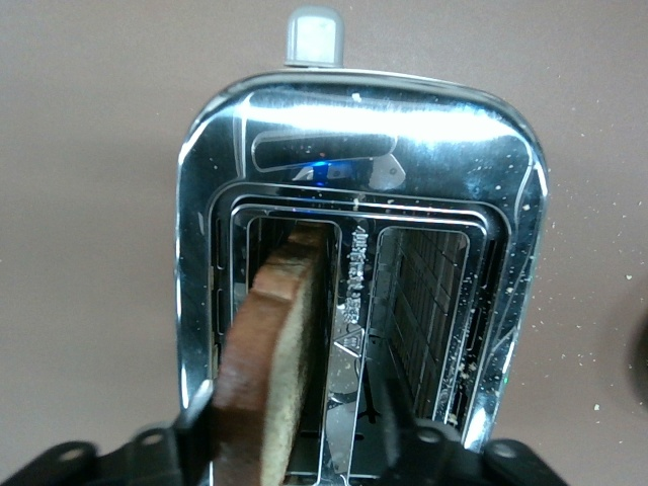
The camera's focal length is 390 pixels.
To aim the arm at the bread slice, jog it 1.0 centimetres to the left and 2.5 centimetres up.
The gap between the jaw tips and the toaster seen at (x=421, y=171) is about 10.3 centimetres.
